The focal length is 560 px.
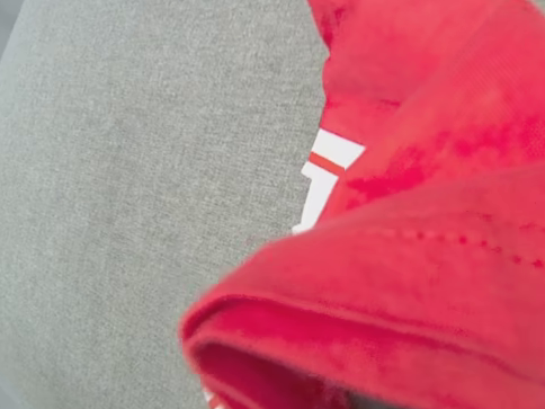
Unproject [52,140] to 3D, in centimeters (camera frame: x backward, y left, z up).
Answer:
(-38.9, 15.0, 4.3)

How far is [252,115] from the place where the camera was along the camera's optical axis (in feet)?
0.800

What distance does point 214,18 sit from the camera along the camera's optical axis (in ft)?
0.941

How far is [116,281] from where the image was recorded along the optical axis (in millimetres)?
292

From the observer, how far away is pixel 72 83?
1.284 ft

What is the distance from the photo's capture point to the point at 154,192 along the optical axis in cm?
28.3

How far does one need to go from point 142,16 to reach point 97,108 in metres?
0.062

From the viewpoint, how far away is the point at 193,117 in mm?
276

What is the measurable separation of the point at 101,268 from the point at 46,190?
0.103 metres

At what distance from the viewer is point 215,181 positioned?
0.250 metres

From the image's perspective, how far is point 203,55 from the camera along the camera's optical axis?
0.934 feet

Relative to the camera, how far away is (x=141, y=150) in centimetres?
30.2

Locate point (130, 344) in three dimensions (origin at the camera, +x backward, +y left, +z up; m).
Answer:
(-0.274, 0.070, -0.069)

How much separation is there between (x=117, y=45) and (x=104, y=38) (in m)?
0.022

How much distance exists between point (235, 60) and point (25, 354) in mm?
235

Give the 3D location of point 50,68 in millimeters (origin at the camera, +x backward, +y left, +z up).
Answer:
(-432, 167, 102)
